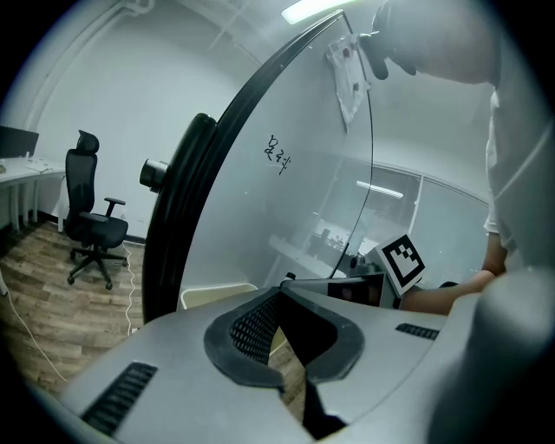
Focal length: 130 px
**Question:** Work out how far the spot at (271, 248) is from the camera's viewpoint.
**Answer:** 0.219 meters

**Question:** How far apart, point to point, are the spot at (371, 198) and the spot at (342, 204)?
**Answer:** 1.567 meters

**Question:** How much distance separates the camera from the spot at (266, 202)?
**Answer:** 0.171 meters

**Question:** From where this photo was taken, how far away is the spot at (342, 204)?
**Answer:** 0.456 meters

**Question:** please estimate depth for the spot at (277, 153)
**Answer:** 0.152 meters

